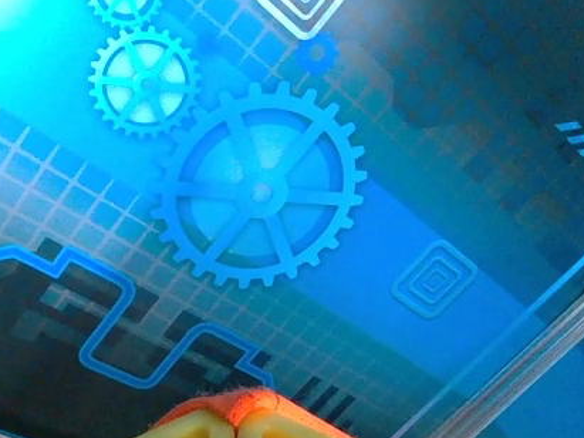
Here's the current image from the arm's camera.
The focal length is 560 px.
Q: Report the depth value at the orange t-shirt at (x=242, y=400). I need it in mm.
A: 87mm.
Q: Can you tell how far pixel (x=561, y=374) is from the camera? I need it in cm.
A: 97.0cm.
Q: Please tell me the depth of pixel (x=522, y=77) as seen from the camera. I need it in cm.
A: 76.5cm.
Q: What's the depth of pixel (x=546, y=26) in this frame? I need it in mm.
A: 741mm.
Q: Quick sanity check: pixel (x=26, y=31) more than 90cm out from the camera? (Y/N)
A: N.
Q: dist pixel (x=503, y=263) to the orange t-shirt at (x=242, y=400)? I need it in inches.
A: 34.9in.
